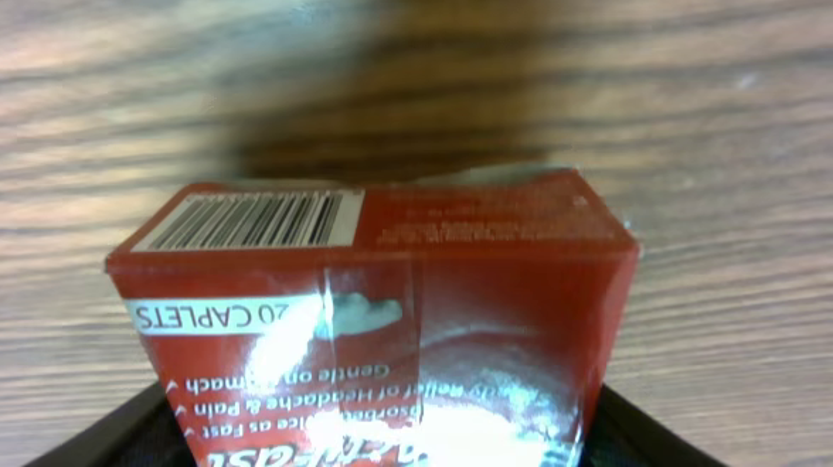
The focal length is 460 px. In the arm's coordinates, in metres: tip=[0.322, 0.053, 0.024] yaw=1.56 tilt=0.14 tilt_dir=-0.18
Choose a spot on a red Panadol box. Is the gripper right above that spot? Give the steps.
Red Panadol box: at (377, 323)
Going straight down, the gripper lands at: (378, 284)
Gap right in the picture ≈ 0.002 m
Gap up in the picture ≈ 0.034 m (measured parallel to the ground, though from here the point appears below the landing spot)
Picture right, in the arm's axes = (cos(yaw), sin(yaw)) = (cos(1.56), sin(1.56)) = (0.011, 1.000)
Picture up, in the arm's axes = (-sin(yaw), cos(yaw)) = (-1.000, 0.011)
Move = gap right × picture right + gap up × picture up = 0.002 × (0.011, 1.000) + 0.034 × (-1.000, 0.011) = (-0.034, 0.002) m
Goal = tip + move = (0.322, 0.053) + (-0.034, 0.002) = (0.288, 0.055) m
Distance to move = √((-0.034)² + 0.002²) = 0.034 m
Lined up (within 0.02 m)? 0.034 ≥ 0.02, so no
